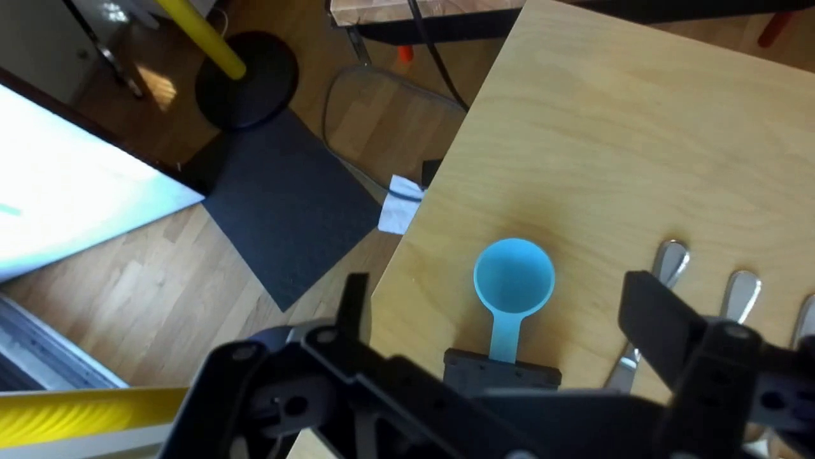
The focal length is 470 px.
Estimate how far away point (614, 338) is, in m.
0.418
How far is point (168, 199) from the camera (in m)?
1.367
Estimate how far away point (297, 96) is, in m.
1.451
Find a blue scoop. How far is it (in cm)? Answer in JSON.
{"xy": [513, 273], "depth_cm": 42.6}
